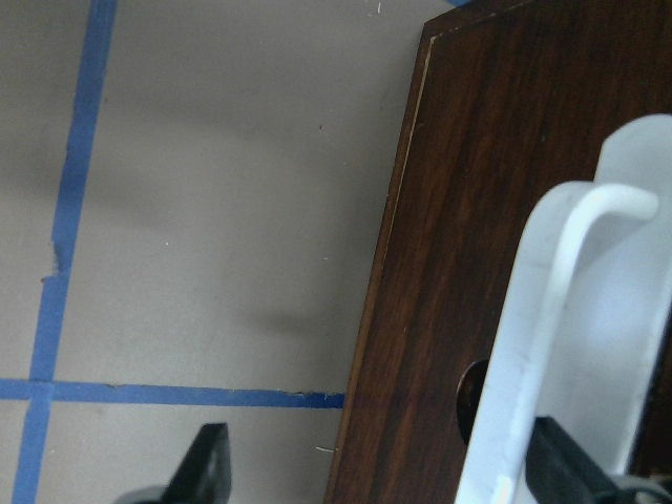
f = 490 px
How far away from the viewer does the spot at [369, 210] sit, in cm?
about 27.8 centimetres

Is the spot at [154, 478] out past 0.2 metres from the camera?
yes

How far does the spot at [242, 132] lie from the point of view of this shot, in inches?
about 9.5 inches

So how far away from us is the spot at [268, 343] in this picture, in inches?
about 10.6 inches

